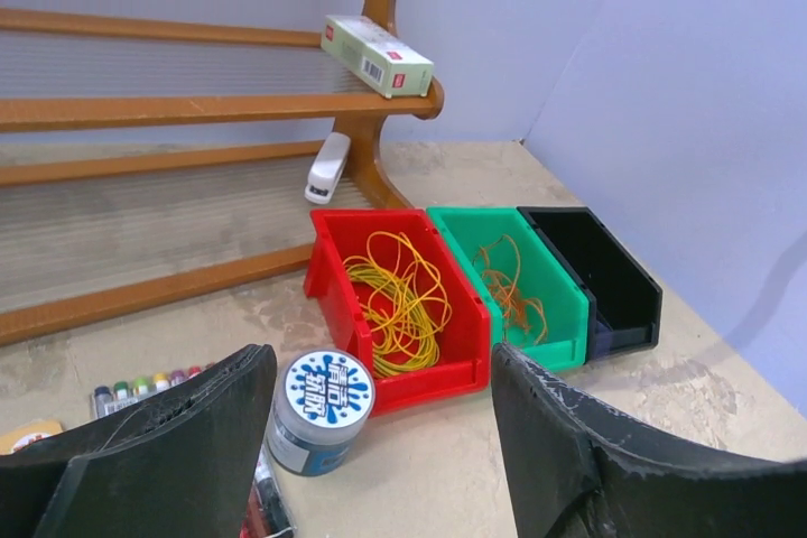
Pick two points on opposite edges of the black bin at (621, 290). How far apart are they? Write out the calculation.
Physical span ≈ 18.3 cm
Opposite edges: (570, 207), (635, 350)
Span in the image = √((635 - 570)² + (350 - 207)²) = 157 px
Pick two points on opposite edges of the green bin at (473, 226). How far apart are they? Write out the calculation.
Physical span ≈ 18.4 cm
Opposite edges: (484, 208), (563, 369)
Span in the image = √((563 - 484)² + (369 - 208)²) = 179 px
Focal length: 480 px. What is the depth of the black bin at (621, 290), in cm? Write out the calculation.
Distance from the camera = focal length · physical span / span in the image = 480 · 18.3 / 157 = 55.9 cm
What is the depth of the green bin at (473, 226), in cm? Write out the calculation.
Distance from the camera = focal length · physical span / span in the image = 480 · 18.4 / 179 = 49.3 cm
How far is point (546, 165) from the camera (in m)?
0.880
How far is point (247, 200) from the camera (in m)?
0.524
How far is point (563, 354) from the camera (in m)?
0.461
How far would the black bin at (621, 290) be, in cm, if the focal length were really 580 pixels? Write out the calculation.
Distance from the camera = focal length · physical span / span in the image = 580 · 18.3 / 157 = 67.6 cm
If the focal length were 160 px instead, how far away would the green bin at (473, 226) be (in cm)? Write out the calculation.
Distance from the camera = focal length · physical span / span in the image = 160 · 18.4 / 179 = 16.4 cm
